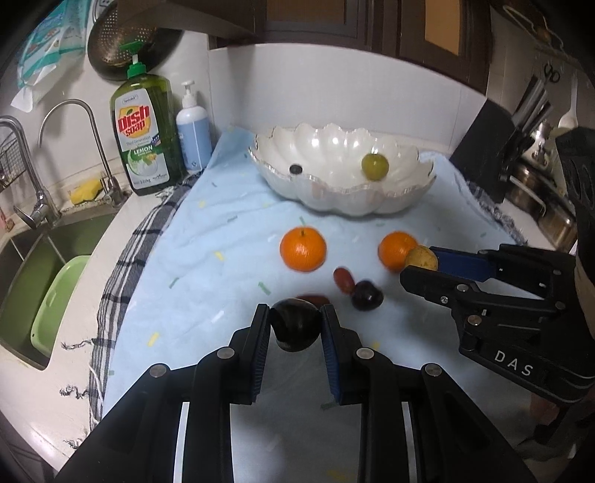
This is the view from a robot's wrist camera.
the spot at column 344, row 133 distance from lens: 41.1 cm
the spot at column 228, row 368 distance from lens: 6.9 cm
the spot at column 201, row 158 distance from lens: 37.2 cm
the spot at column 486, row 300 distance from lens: 7.9 cm
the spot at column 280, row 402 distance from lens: 13.6 cm
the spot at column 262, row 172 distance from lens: 27.8 cm
